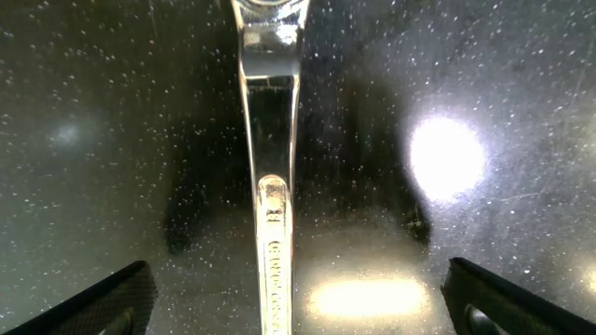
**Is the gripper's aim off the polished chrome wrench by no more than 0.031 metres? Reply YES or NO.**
NO

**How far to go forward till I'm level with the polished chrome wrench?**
Roughly 0.018 metres ahead of the tips.

